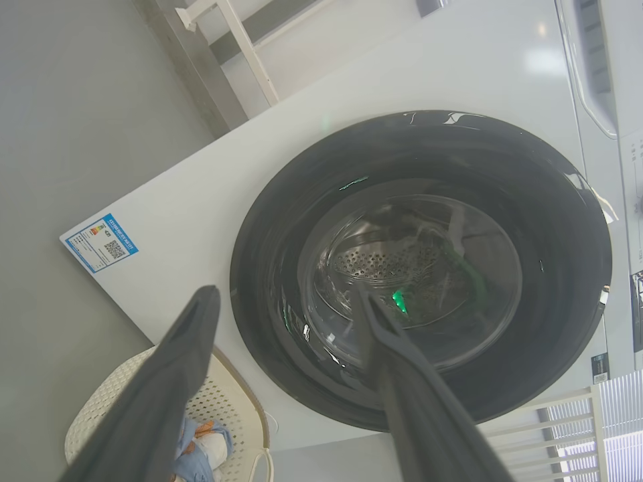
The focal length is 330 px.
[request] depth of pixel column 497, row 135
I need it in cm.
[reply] Approx. 36.6 centimeters
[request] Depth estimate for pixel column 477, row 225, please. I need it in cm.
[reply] Approx. 44.3 centimeters
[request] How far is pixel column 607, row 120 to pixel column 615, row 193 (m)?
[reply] Approx. 0.091 meters
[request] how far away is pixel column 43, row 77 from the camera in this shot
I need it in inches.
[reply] Approx. 23.3 inches
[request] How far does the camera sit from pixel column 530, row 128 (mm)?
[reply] Approx. 385 millimeters
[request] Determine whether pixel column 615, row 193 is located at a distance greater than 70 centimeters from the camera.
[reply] No
